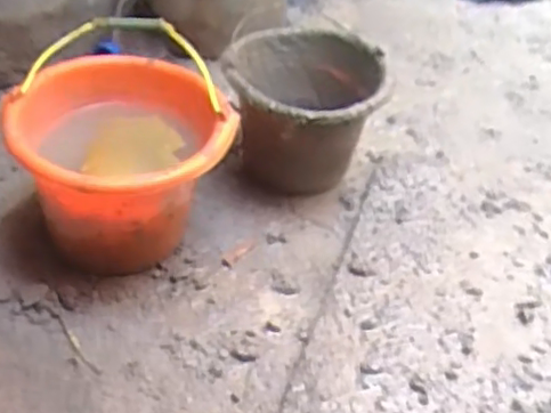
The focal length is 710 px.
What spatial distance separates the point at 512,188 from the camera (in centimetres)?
107.9

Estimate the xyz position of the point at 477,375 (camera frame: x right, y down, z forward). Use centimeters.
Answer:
(20.7, 17.9, 79.6)

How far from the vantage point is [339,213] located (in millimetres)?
1054

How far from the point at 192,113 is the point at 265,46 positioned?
185 mm

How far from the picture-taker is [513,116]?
49.43 inches

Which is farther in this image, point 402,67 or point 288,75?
point 402,67

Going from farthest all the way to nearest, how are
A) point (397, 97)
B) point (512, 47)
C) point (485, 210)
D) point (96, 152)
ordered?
1. point (512, 47)
2. point (397, 97)
3. point (485, 210)
4. point (96, 152)

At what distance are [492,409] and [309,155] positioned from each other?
40.7 cm

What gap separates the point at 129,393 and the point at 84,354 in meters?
0.08

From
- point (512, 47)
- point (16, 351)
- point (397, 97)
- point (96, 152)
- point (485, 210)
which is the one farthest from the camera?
point (512, 47)

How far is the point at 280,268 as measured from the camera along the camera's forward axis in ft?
3.09

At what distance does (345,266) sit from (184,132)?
277 mm

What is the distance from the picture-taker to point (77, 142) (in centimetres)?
90.4

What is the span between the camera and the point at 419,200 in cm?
104.1

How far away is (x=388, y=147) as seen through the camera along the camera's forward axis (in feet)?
3.93

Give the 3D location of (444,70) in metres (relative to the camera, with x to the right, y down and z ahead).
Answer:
(0.293, -0.243, 1.372)

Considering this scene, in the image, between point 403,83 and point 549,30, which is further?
point 549,30

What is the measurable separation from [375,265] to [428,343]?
13.4cm

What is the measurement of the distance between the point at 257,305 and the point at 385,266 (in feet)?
0.55

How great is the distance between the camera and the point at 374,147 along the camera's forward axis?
120.0cm

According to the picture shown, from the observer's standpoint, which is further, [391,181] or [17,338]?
[391,181]

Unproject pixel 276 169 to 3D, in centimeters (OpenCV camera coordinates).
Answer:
(-0.1, -5.4, 105.6)

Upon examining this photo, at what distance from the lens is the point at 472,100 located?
128.7 cm
